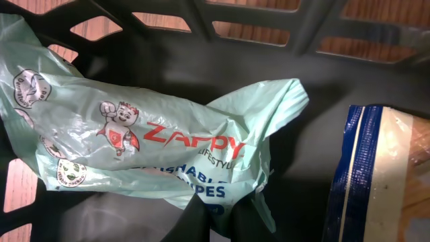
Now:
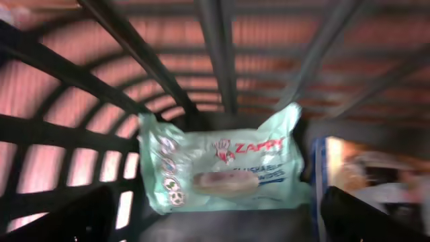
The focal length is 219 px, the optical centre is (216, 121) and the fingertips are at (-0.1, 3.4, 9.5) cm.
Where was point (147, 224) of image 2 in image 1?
[74, 200]
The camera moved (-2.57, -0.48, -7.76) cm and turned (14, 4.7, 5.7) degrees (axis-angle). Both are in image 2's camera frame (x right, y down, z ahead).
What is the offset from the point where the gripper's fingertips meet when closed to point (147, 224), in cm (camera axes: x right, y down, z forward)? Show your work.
Match in image 1: (74, 200)
Lens distortion: small
With the camera's turn undone = (74, 200) rotated by (-14, -4.7, -5.7) degrees = (37, 295)
Parallax in x = 37 - 147 = -110 px
Pixels from centre = 37 - 216 = -179 px
Depth = (focal length × move right - pixels from centre × move ahead) / parallax = (219 × (-2.57) - (-179) × (-7.76)) / (-110) = (-562.83 - 1389.04) / (-110) = -1951.87 / (-110) = 17.7 cm
Right of the camera = (x - centre x) × depth / focal length = (147 - 216) × 17.7 / 219 = -5.6 cm
Down from the camera = (y - centre y) × depth / focal length = (224 - 121) × 17.7 / 219 = 8.3 cm
From the fingertips = (right, down, depth) - fingertips = (-5.6, 8.3, 17.7) - (-0.1, 3.4, 9.5) = (-5.5, 4.9, 8.2) cm
If I closed now, would that point be between the fingertips? no
